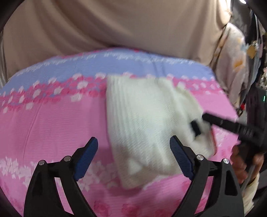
Quick one: pixel <120, 65> or the pink floral bed located at <50, 120>, which is farther out from the camera?
[A] pixel <120, 65> [B] the pink floral bed located at <50, 120>
[A] pixel <120, 65>
How far away does pixel <88, 136> sit from the point where this was shot?
[A] 91 mm [B] 43 mm [C] 20 mm [D] 192 mm
[D] 192 mm
what is distance between the pink floral bed located at <50, 120> and pixel <54, 86>
[A] 243 mm [B] 74 mm [C] 41 mm [D] 134 mm
[D] 134 mm
Is pixel <69, 154> more in the foreground than pixel <54, 86>?
[A] No [B] Yes
[B] Yes
Tell me the distance between pixel <163, 76> and pixel <120, 65>.
[A] 178 mm [B] 250 mm
[A] 178 mm
How far does pixel <149, 77> lie from the point of view of this shot?
[A] 253 mm [B] 177 mm [C] 517 mm [D] 362 mm
[D] 362 mm
Pixel <218, 115> — depth?
[A] 302 mm [B] 637 mm
[A] 302 mm
What distance separates pixel <163, 76> from the camera?
[A] 384 mm [B] 690 mm [C] 119 mm [D] 214 mm
[A] 384 mm
